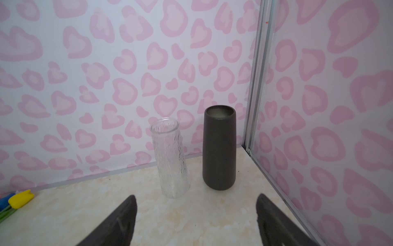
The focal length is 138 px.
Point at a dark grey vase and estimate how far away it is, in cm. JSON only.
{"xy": [219, 149], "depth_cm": 32.3}
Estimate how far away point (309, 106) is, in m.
0.315
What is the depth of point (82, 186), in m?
0.430
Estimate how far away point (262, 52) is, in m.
0.398
